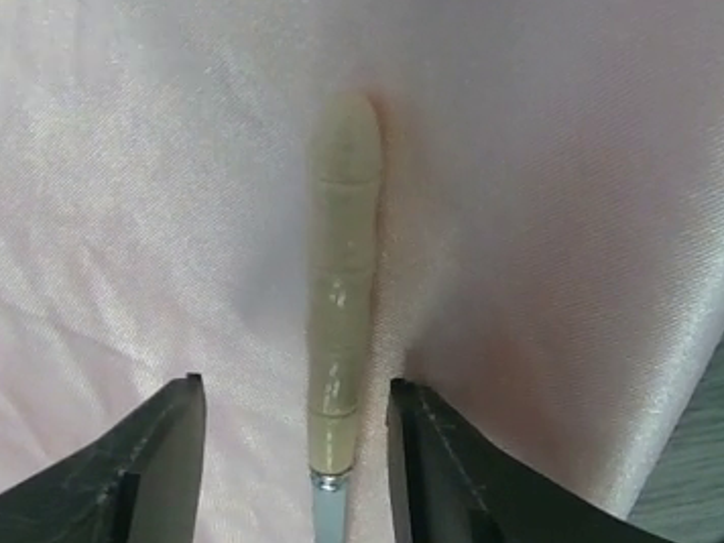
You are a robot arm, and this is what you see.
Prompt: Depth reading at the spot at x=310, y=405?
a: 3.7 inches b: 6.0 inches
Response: b

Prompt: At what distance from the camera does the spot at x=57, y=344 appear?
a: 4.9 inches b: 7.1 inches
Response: b

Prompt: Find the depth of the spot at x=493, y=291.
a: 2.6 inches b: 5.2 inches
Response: b

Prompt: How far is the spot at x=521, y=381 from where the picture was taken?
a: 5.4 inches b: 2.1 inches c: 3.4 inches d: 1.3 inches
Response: a

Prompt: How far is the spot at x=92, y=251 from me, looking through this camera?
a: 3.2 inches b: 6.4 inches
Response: b

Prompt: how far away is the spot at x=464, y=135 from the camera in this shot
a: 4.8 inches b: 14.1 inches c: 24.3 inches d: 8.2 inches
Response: a

